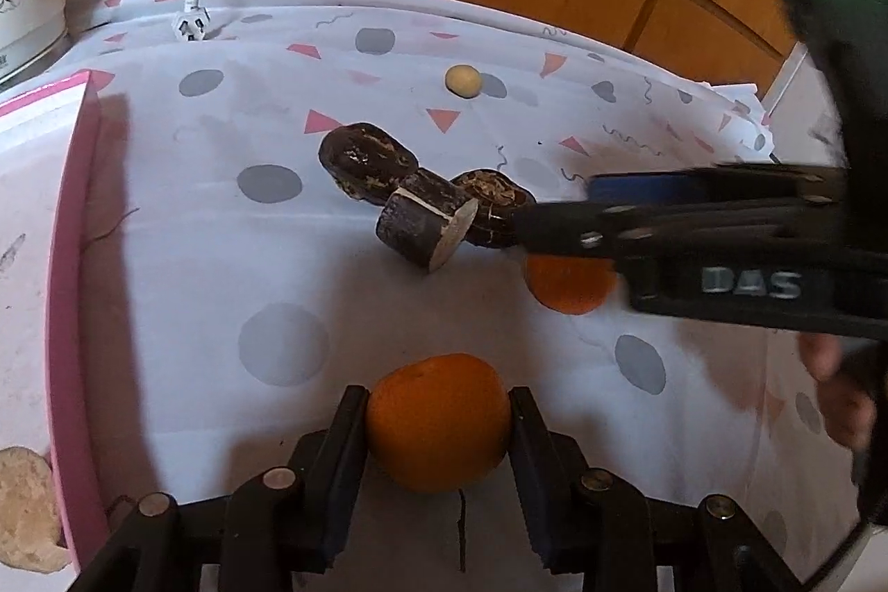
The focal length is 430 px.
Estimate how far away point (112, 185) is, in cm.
15.6
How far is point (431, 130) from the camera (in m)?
0.251
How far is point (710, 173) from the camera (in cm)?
14.4
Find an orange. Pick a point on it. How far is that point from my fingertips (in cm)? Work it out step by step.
Where the fingertips would meet: pixel (434, 395), depth ≈ 13.1 cm
Orange: pixel (437, 416), depth ≈ 10.4 cm
Forward = object depth - fingertip depth = 10.4 - 13.1 = -2.7 cm
Right of the fingertips ≈ 0.1 cm
Down from the fingertips ≈ -0.2 cm
Total distance = sqrt(forward^2 + right^2 + down^2) = sqrt((-2.7)^2 + 0.1^2 + (-0.2)^2) = 2.7 cm
